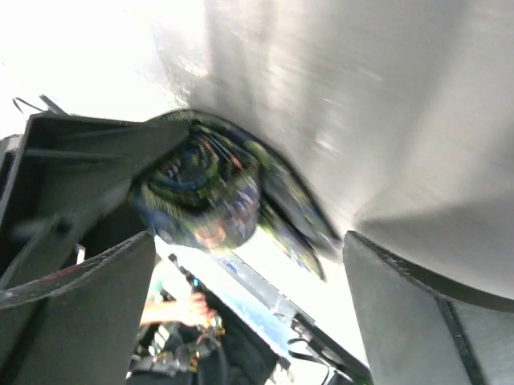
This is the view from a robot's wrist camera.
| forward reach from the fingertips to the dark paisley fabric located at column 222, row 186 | 2.5 centimetres |
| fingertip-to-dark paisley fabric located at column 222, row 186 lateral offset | Left: 1.4 centimetres |
